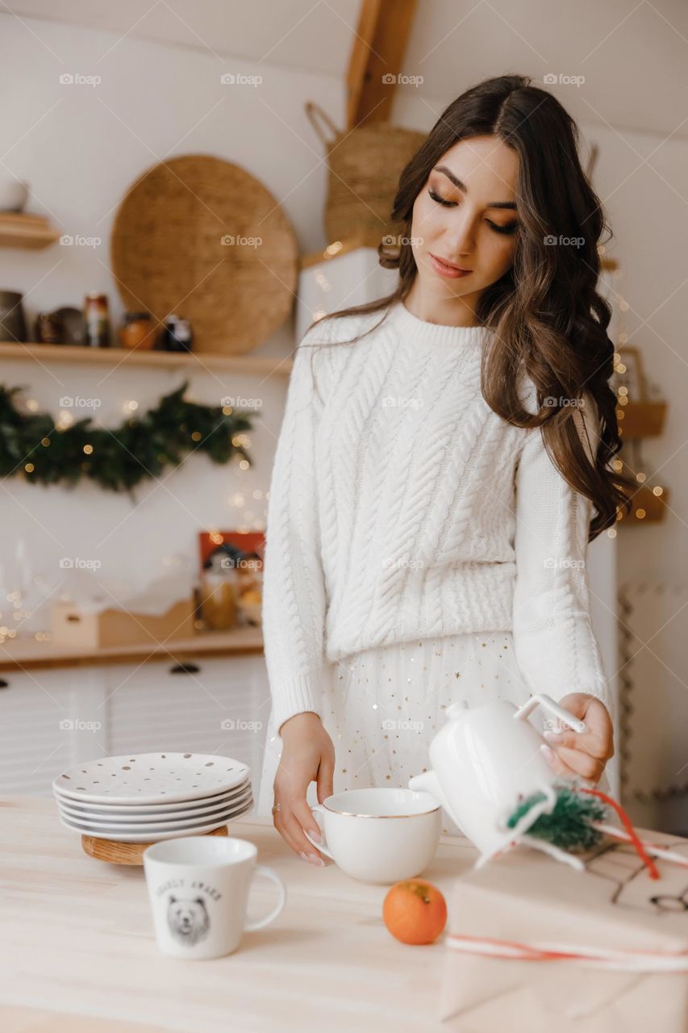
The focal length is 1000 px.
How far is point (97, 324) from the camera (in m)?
3.045
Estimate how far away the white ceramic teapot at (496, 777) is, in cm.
75.2
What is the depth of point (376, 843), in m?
0.899
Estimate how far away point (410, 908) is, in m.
0.787
